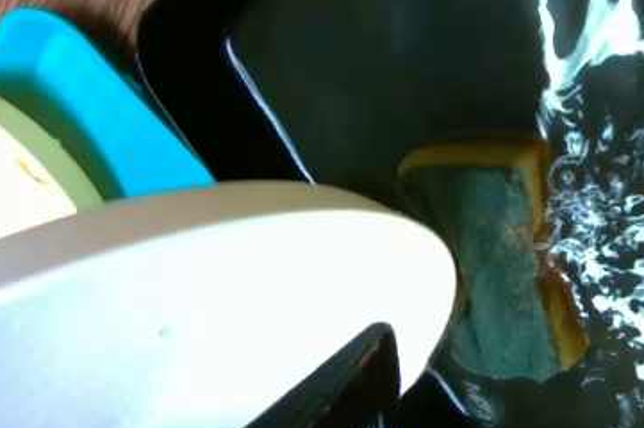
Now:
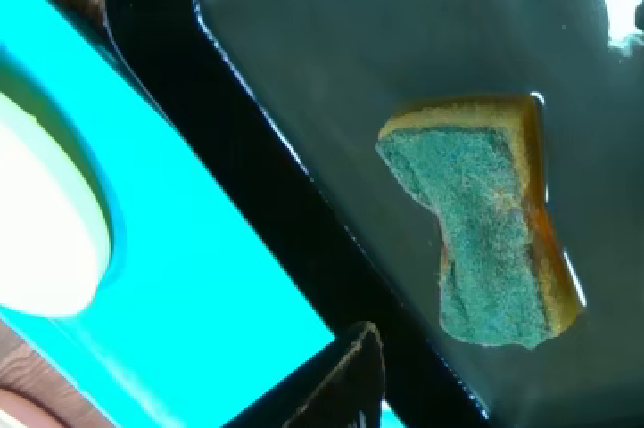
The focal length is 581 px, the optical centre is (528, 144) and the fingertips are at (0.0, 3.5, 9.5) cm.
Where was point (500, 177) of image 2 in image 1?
[515, 213]
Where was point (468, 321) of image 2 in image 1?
[480, 354]
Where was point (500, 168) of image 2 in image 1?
[515, 205]
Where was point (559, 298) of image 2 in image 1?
[569, 332]
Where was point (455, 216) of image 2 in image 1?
[470, 251]
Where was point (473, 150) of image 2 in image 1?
[490, 187]
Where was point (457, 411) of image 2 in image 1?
out of view
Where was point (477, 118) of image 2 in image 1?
[494, 157]
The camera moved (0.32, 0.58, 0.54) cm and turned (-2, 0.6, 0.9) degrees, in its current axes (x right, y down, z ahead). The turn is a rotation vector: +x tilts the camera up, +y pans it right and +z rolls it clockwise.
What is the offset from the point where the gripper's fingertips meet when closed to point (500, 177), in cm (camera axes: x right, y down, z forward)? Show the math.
Same point in image 1: (515, 213)
Lens distortion: small
Corrected for the turn = (515, 213) rotated by (2, -0.6, -0.9) degrees = (510, 193)
Shift in y = 193 - 177 = 16 px
Pixels from centre = 193 - 144 = 49 px
Depth = (focal length * move down - pixels from centre * move ahead) / shift = (581 * 0.58 - 49 * 0.54) / 16 = (336.98 - 26.46) / 16 = 310.52 / 16 = 19.4 cm
Right of the camera = (x - centre x) * depth / focal length = (500 - 528) * 19.4 / 581 = -0.9 cm
Down from the camera = (y - centre y) * depth / focal length = (177 - 144) * 19.4 / 581 = 1.1 cm
Offset = (right, down, depth) - fingertips = (-0.9, 1.1, 19.4) - (0.0, 3.5, 9.5) = (-0.9, -2.4, 9.9) cm
Between the fingers? no
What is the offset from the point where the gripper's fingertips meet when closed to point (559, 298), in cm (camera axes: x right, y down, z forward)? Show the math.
Same point in image 1: (569, 332)
Lens distortion: small
Corrected for the turn = (569, 332) rotated by (2, -0.6, -0.9) degrees = (565, 309)
Shift in y = 309 - 298 = 11 px
Pixels from centre = 309 - 144 = 165 px
Depth = (focal length * move down - pixels from centre * move ahead) / shift = (581 * 0.58 - 165 * 0.54) / 11 = (336.98 - 89.1) / 11 = 247.88 / 11 = 22.5 cm
Right of the camera = (x - centre x) * depth / focal length = (559 - 528) * 22.5 / 581 = 1.2 cm
Down from the camera = (y - centre y) * depth / focal length = (298 - 144) * 22.5 / 581 = 6.0 cm
Offset = (right, down, depth) - fingertips = (1.2, 6.0, 22.5) - (0.0, 3.5, 9.5) = (1.2, 2.5, 13.0) cm
Between the fingers? no
